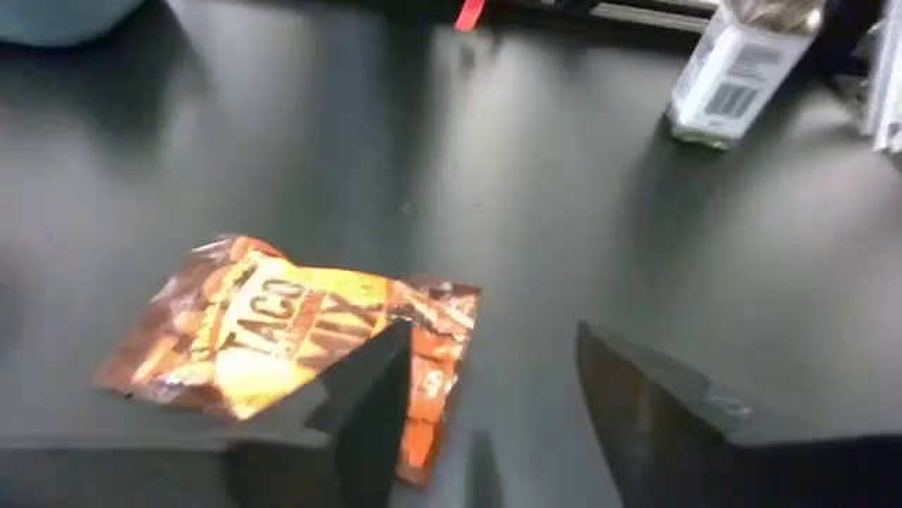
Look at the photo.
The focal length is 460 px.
Operator: Which sideways nudge to the brown packet located at (251, 319) is the risky one with the barcode located at (730, 100) nearby, left or right from the camera's view?
Robot: Right.
Operator: Scanning the image from right to left, is the barcode located at (730, 100) passed before the brown packet located at (251, 319)?
Robot: Yes.
Operator: If a second camera were placed far out along the first camera's view direction, facing back at it, which object would it see as closer, the brown packet located at (251, 319) or the barcode located at (730, 100)?
Robot: The barcode.
